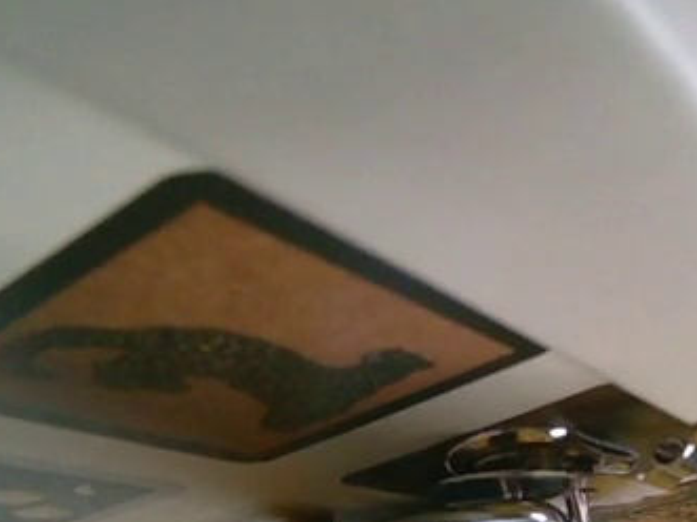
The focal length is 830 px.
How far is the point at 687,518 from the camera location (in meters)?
0.105

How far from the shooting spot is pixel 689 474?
0.285ft

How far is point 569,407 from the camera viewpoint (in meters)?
0.070

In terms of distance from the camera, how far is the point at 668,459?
0.082 metres
